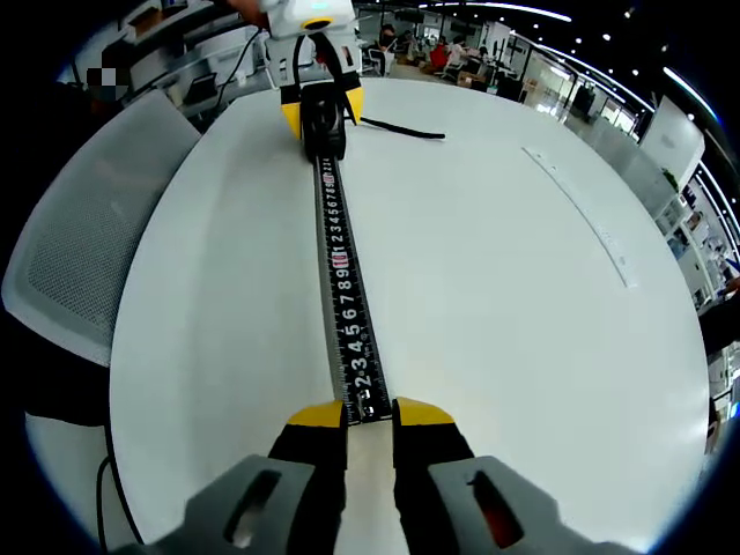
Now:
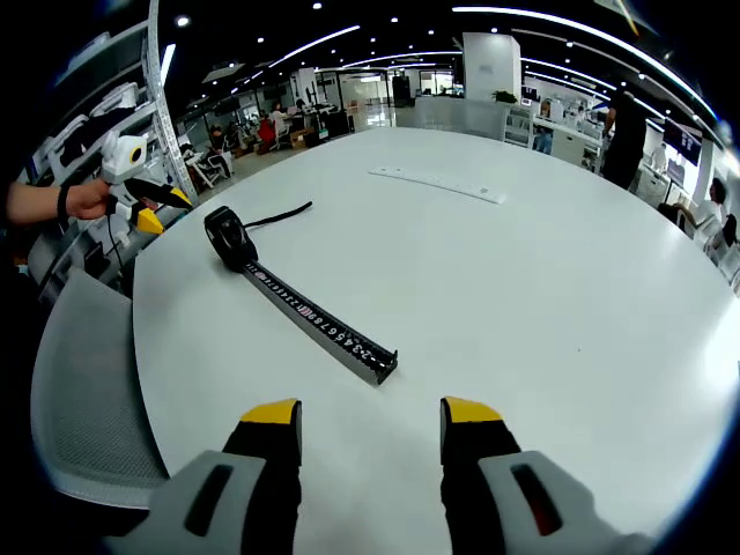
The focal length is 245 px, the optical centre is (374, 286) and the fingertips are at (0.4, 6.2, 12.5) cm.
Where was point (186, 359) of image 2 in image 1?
[196, 229]
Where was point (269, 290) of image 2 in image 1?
[322, 204]
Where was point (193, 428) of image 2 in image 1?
[157, 311]
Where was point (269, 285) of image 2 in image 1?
[328, 197]
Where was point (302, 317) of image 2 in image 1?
[330, 265]
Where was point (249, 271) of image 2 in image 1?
[320, 166]
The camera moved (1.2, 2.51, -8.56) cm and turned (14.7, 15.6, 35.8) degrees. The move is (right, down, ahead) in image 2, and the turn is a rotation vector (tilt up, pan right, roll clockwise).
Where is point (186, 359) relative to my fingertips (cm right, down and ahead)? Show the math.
In image 1: (196, 229)
Lens distortion: large, but it has little effect on this depth
Corrected for the turn = (196, 229) rotated by (-14.7, -15.6, -35.8) degrees = (80, 462)
Shift in x = 80 − 186 = -106 px
Pixels from centre = 80 − 374 = -294 px
Depth = (focal length × move right − pixels from centre × move ahead) / shift = (245 × 1.2 − (-294) × (-8.56)) / (-106) = (294 − 2516.64) / (-106) = -2222.64 / (-106) = 21.0 cm
Right of the camera ≈ -21.4 cm
Down from the camera ≈ 8.4 cm
From the fingertips = (right, down, depth) − fingertips = (-21.4, 8.4, 21.0) − (0.4, 6.2, 12.5) = (-21.8, 2.2, 8.5) cm
If I closed now, would that point be between the fingertips? no
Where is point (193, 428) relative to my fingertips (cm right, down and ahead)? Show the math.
In image 1: (157, 311)
Lens distortion: too large to triangulate
Depth ≈ 15.8 cm
Right of the camera ≈ -17.5 cm
Down from the camera ≈ 13.8 cm
From the fingertips = (right, down, depth) − fingertips = (-17.5, 13.8, 15.8) − (0.4, 6.2, 12.5) = (-17.9, 7.6, 3.3) cm
If I closed now, would that point be between the fingertips? no
